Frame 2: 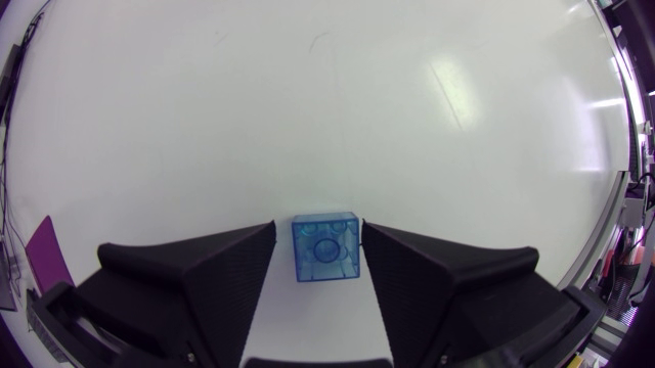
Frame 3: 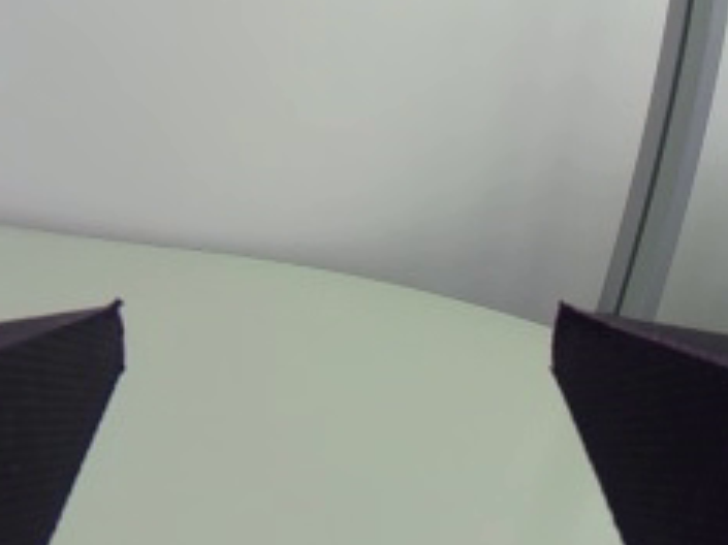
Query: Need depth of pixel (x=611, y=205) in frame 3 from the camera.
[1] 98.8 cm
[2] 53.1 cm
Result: [1]
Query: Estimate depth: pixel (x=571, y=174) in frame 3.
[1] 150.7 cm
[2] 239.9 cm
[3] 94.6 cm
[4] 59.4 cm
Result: [3]
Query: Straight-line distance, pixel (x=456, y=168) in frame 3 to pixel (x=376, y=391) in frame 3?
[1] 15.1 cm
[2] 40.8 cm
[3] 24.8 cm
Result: [2]
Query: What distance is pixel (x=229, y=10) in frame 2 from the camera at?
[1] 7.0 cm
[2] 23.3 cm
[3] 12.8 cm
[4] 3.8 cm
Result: [3]
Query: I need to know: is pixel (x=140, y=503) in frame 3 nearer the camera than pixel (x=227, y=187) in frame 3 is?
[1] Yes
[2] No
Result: [1]
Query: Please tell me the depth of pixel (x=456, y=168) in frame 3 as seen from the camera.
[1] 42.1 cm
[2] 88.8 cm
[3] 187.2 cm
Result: [2]
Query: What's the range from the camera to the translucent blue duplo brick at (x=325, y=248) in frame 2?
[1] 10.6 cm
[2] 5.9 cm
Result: [1]
